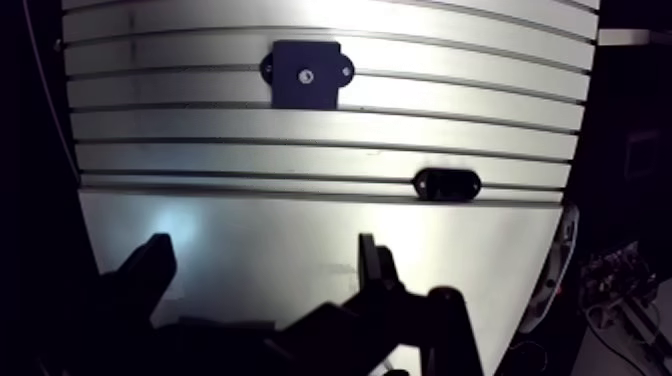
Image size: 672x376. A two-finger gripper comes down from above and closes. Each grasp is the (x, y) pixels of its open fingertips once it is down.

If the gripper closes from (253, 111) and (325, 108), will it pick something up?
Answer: No

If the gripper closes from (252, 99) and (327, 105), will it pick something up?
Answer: No

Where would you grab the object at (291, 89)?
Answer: [[268, 72], [346, 73]]

